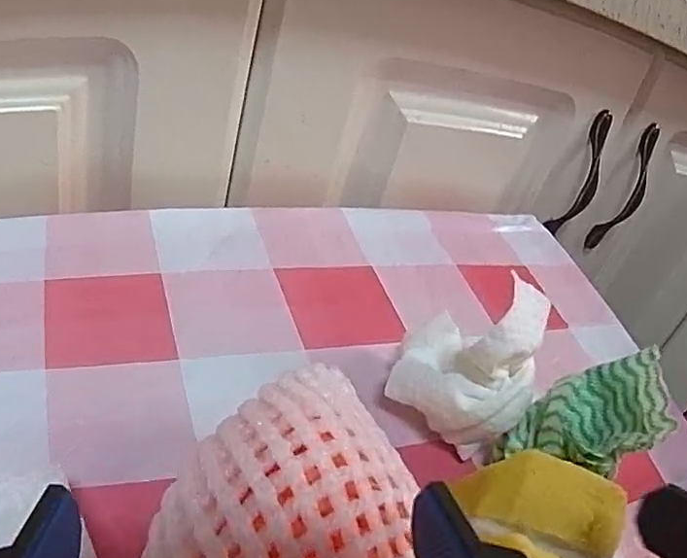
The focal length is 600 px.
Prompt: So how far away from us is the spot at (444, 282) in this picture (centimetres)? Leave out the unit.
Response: 33.6

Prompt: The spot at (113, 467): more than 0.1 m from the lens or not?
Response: Yes.

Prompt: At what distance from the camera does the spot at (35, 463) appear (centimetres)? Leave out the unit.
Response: 18.6

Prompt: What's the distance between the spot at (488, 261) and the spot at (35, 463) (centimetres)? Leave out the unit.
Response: 27.9

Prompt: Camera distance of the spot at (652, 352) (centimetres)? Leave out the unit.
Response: 20.8

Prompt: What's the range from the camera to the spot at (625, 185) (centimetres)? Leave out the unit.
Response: 46.9

